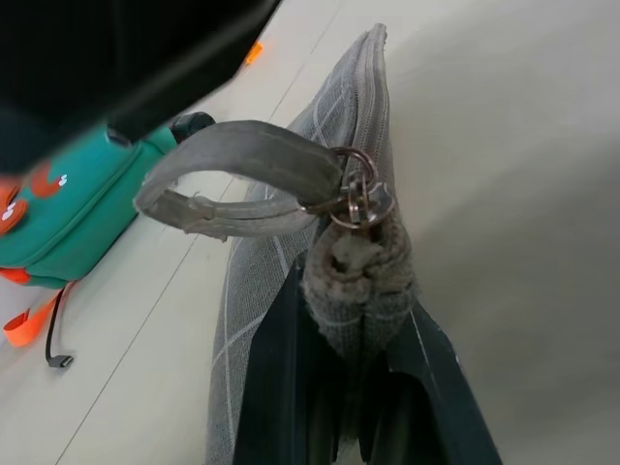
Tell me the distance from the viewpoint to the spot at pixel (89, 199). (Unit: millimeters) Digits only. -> 400
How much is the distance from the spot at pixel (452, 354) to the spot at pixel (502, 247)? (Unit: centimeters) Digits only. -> 9.5
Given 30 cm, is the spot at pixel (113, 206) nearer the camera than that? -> No.
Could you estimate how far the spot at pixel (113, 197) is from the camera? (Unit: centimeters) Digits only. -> 41.2
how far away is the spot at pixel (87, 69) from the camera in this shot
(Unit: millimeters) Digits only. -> 52
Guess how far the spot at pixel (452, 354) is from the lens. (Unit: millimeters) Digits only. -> 61
